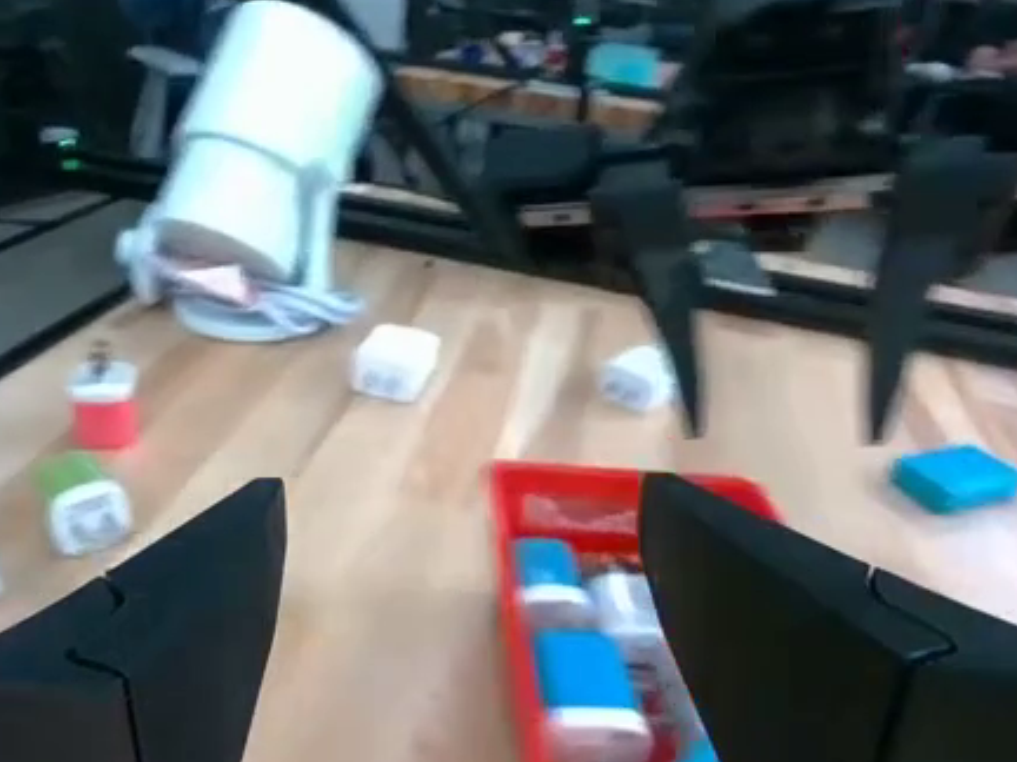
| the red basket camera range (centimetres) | 31 |
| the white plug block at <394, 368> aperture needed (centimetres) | 5 |
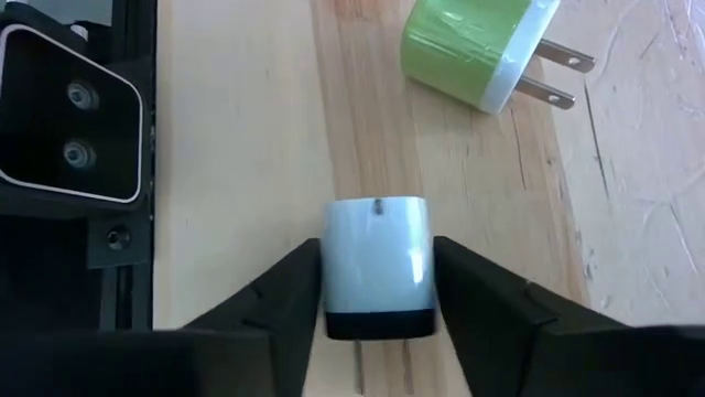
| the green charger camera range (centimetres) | 9 |
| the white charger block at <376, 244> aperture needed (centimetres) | 3 |
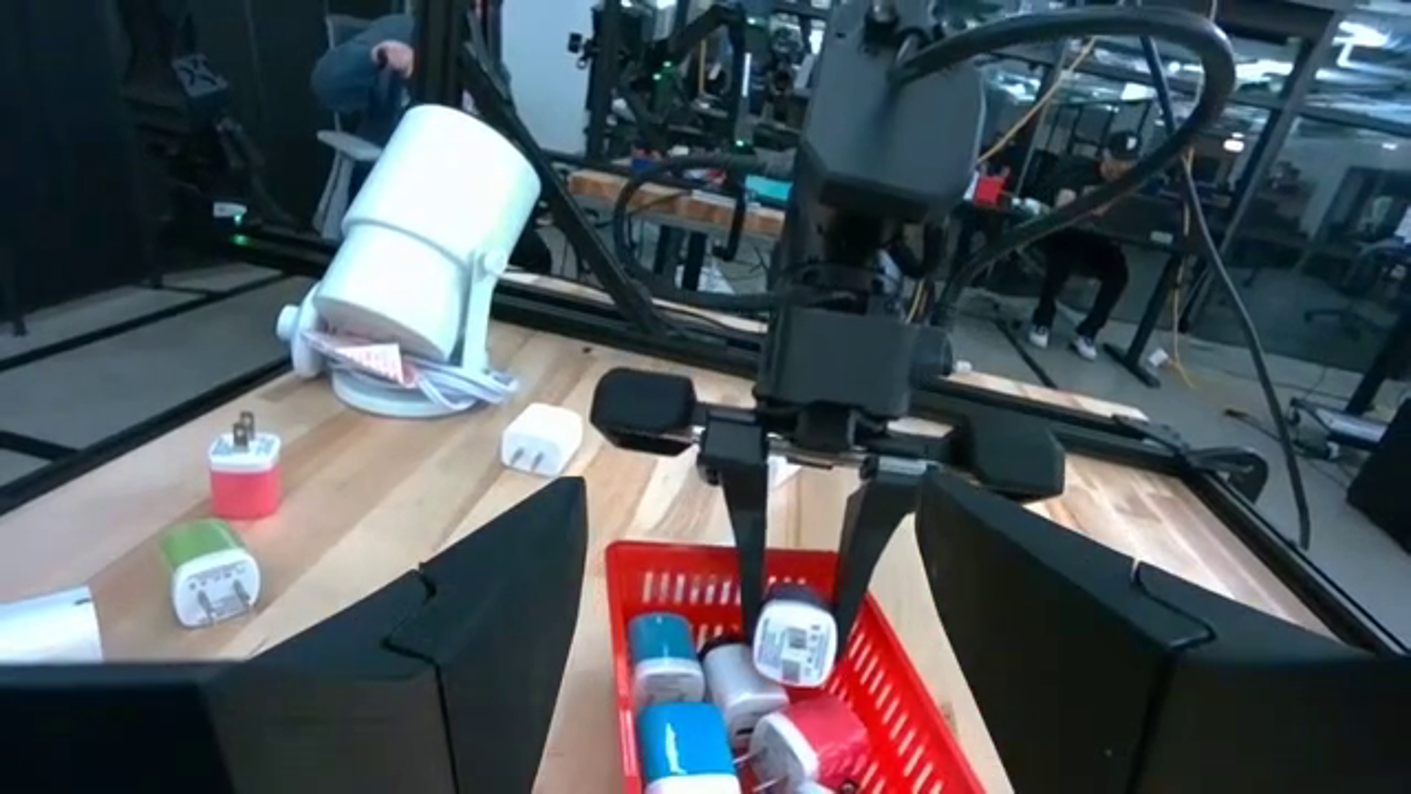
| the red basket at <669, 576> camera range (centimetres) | 32 |
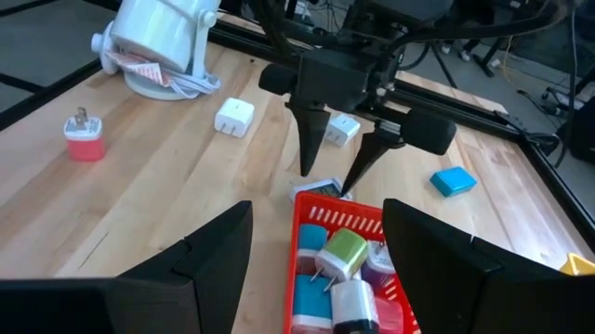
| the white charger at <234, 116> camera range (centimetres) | 38 |
